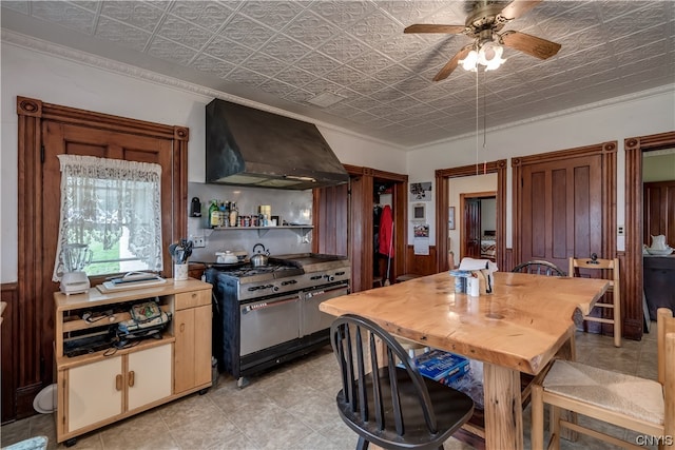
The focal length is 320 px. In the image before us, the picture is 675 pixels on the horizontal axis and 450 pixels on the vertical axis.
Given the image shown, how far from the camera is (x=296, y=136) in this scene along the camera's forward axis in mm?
3504

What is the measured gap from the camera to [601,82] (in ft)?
10.3

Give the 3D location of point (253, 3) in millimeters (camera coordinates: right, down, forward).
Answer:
(-514, -1357, 1953)

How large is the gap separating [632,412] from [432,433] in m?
0.81

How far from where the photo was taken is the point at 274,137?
10.6ft

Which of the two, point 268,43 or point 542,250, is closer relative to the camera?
point 268,43

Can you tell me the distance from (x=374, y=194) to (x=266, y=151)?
144 inches

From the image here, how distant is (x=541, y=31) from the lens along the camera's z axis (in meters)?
2.29

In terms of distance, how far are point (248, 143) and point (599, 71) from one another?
129 inches

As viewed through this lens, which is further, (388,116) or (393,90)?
(388,116)

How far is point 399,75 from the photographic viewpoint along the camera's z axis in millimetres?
2914

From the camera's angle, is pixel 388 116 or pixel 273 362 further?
pixel 388 116

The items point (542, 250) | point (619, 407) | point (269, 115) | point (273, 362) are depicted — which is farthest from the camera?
point (542, 250)

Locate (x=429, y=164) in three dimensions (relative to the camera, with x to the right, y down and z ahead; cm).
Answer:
(156, -101, 538)

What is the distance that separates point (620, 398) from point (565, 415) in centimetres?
90

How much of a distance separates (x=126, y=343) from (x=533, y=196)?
468 cm

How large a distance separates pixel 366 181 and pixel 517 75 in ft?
7.91

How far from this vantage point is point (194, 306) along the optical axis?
2498 mm

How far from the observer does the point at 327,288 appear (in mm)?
3309

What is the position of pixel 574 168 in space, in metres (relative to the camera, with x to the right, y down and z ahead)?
(2.90, -0.70, 3.90)

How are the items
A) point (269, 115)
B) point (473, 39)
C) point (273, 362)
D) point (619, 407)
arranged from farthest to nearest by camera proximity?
point (269, 115) > point (273, 362) > point (473, 39) > point (619, 407)

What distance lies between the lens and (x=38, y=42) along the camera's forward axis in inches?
90.3

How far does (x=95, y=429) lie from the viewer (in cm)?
206
